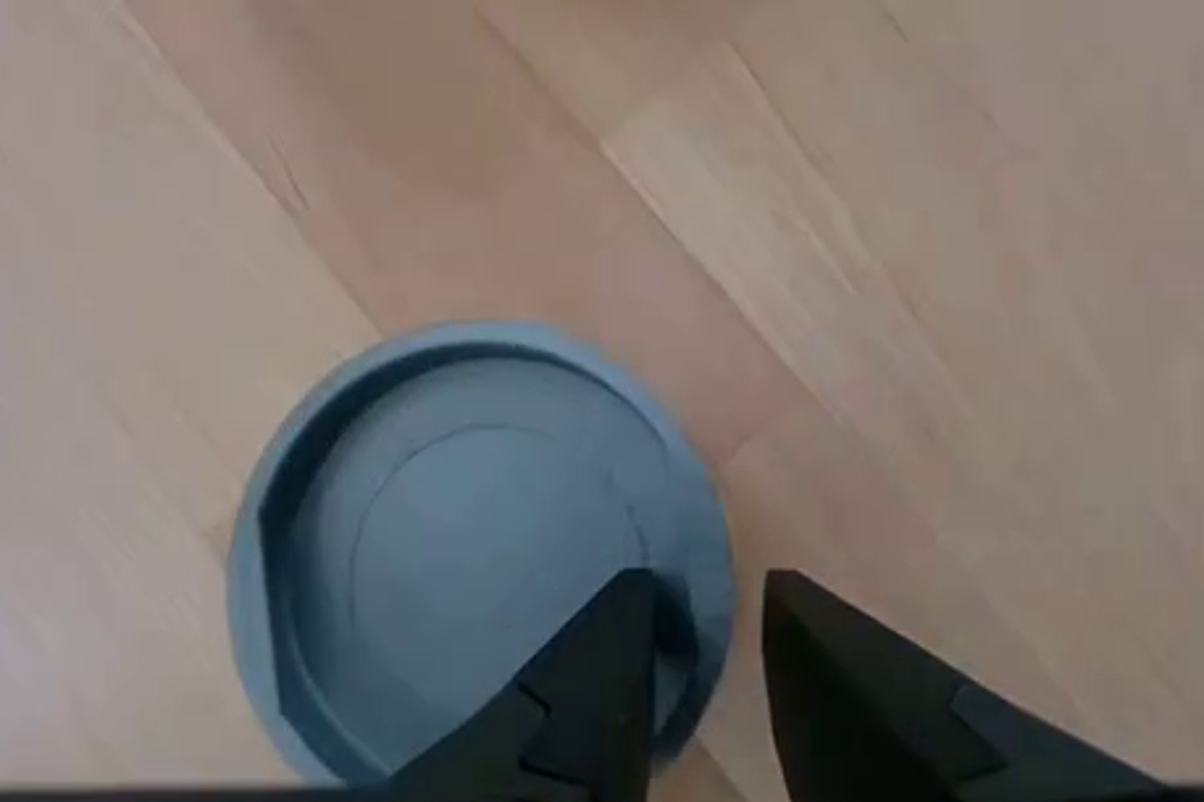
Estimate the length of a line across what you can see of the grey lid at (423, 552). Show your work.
True span ~ 6.7 cm
Edges: (229, 567), (725, 531)
Span in pixels = sqrt((725 - 229)**2 + (567 - 531)**2) = 497 px
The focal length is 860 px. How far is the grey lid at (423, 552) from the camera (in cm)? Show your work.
Distance = focal length * true span / span in pixels = 860 * 6.7 / 497 = 11.6 cm
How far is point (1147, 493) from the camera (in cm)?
12.4
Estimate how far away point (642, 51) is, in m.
0.14
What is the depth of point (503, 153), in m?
0.14
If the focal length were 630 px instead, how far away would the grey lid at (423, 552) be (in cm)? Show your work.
Distance = focal length * true span / span in pixels = 630 * 6.7 / 497 = 8.5 cm
